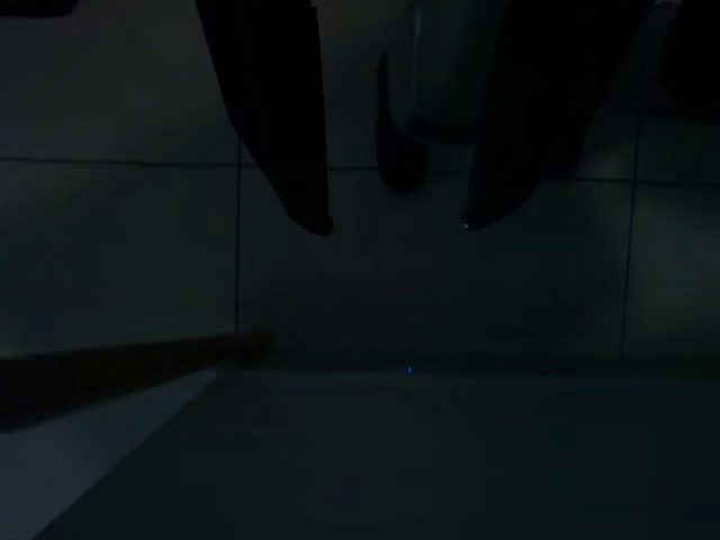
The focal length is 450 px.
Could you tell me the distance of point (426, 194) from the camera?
0.639 meters

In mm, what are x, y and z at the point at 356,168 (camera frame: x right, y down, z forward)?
(-7, -155, 630)

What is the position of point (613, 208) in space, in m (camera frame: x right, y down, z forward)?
(0.371, -0.101, 0.648)

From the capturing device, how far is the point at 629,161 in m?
0.643

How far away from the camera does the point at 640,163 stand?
64.3 centimetres

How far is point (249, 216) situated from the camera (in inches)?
24.70

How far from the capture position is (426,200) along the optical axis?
0.640 meters

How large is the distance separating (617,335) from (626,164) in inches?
9.99

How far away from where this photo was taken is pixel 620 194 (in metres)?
0.647

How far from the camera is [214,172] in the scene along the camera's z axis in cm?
61.8

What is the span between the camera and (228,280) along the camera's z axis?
632 mm

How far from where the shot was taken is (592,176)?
0.643 metres

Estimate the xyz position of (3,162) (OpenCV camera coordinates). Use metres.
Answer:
(-0.510, -0.164, 0.627)
